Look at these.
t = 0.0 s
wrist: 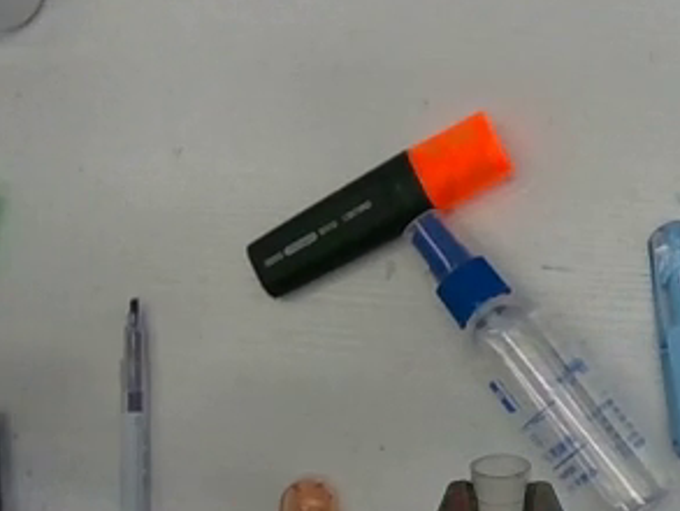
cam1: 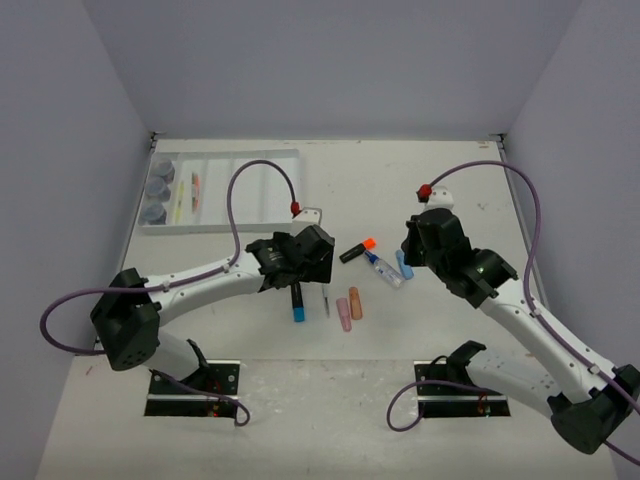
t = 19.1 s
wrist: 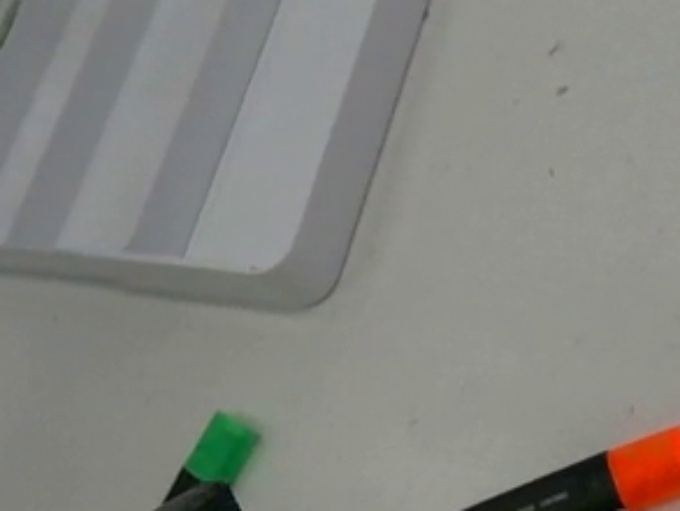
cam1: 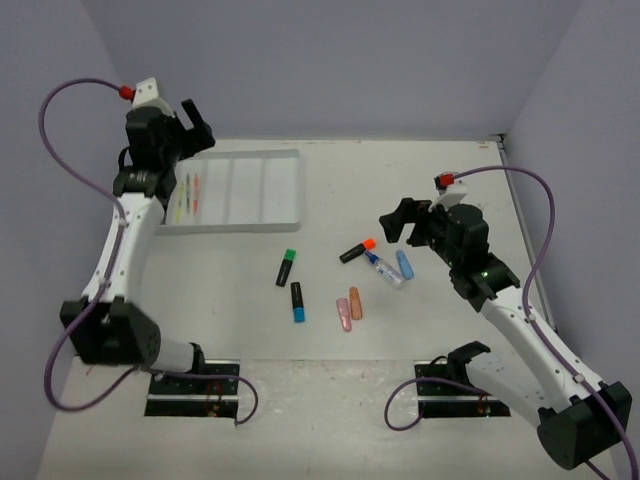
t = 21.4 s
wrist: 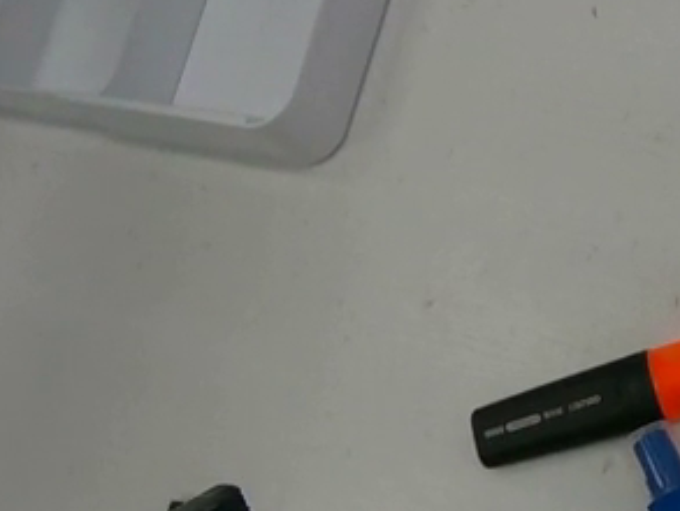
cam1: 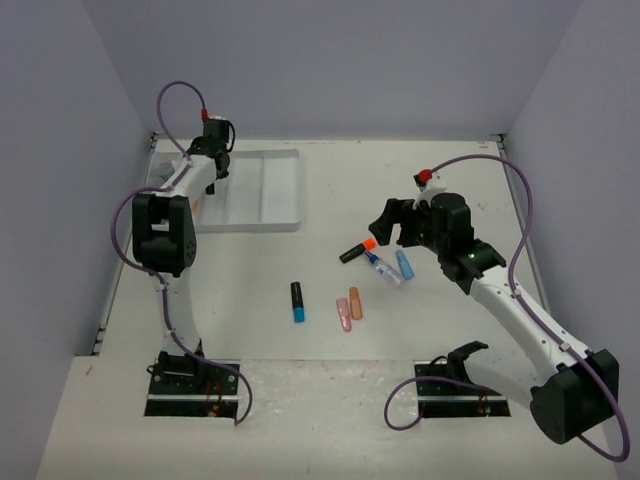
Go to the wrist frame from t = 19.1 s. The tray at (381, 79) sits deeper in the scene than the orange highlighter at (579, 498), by 16 cm.
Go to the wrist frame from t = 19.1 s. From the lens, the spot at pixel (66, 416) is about 53 cm away.
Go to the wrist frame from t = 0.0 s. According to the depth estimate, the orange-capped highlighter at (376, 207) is 34 cm from the camera.
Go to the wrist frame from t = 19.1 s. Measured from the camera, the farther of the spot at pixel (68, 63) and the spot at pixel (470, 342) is the spot at pixel (68, 63).
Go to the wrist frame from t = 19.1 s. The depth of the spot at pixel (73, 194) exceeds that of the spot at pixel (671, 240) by 21 cm.
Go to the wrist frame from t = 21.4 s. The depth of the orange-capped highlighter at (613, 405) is 31 cm.
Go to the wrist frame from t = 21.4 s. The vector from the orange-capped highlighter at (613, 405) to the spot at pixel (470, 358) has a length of 7 cm.
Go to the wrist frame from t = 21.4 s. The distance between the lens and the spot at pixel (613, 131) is 36 cm.
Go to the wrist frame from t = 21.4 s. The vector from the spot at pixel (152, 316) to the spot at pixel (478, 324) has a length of 17 cm.
